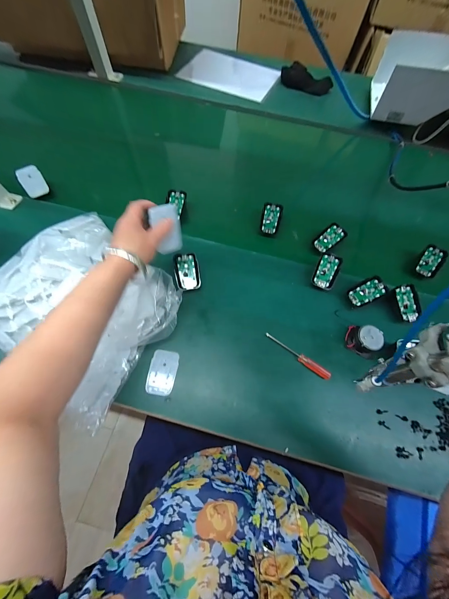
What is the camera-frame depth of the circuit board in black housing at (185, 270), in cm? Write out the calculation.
Opposite edges: (184, 253), (189, 291)
True size parallel to the image plane: about 7.2 cm
Size in pixels = sqrt((189 - 184)^2 + (291 - 253)^2) = 38 px
Focal length: about 240 px
Distance from the camera = focal length * true size / size in pixels = 240 * 7.2 / 38 = 45.5 cm
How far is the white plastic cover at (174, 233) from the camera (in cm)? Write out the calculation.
Opposite edges: (159, 204), (171, 253)
True size parallel to the image plane: about 7.8 cm
Size in pixels = sqrt((171 - 159)^2 + (253 - 204)^2) = 50 px
Distance from the camera = focal length * true size / size in pixels = 240 * 7.8 / 50 = 37.4 cm
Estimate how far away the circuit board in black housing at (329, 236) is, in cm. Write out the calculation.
Opposite edges: (315, 250), (342, 227)
True size parallel to the image plane: about 7.5 cm
Size in pixels = sqrt((342 - 315)^2 + (250 - 227)^2) = 35 px
Distance from the camera = focal length * true size / size in pixels = 240 * 7.5 / 35 = 51.4 cm
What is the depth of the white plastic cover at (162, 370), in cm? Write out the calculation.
Opposite edges: (167, 350), (156, 395)
True size parallel to the image plane: about 7.9 cm
Size in pixels = sqrt((167 - 156)^2 + (395 - 350)^2) = 46 px
Distance from the camera = focal length * true size / size in pixels = 240 * 7.9 / 46 = 41.2 cm
